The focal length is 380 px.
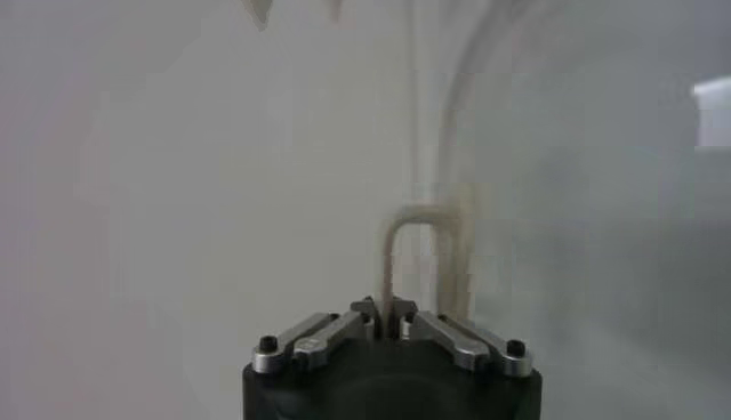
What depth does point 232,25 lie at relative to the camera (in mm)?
561

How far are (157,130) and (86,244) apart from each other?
0.201 m

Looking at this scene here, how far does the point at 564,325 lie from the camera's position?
246mm

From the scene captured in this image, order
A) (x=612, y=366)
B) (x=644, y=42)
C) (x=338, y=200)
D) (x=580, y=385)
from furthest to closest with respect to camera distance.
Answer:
1. (x=338, y=200)
2. (x=580, y=385)
3. (x=612, y=366)
4. (x=644, y=42)

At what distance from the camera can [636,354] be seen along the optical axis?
19.2 cm

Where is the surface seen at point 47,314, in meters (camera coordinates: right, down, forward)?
(-0.477, 0.153, 0.555)

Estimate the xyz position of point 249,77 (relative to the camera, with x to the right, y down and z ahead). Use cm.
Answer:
(-17.8, -20.3, 56.4)

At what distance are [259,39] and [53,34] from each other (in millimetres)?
300

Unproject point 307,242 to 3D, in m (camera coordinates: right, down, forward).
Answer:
(-0.090, 0.047, 0.571)

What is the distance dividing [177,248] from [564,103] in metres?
0.539

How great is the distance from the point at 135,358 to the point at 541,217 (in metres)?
0.602

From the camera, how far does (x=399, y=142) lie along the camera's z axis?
0.511 m

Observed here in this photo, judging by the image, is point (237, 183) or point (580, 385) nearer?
point (580, 385)

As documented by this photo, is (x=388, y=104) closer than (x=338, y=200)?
Yes

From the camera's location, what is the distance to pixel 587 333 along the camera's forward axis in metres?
0.226

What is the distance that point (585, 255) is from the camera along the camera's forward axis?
0.225 metres

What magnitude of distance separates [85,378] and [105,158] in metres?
0.332

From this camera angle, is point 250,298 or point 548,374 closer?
point 548,374

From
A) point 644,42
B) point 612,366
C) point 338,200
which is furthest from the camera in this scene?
point 338,200

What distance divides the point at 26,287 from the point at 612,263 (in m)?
0.733

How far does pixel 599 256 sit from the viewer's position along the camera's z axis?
215mm

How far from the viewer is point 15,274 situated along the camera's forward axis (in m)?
0.551

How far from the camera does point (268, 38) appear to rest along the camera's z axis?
0.564 meters
